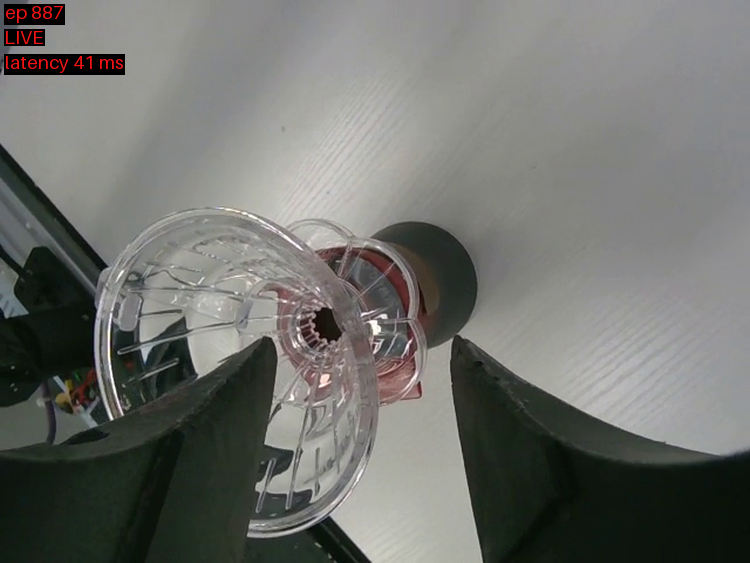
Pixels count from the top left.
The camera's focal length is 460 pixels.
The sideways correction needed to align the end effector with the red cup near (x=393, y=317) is 0.01 m to the right.
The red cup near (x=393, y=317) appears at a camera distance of 0.20 m.
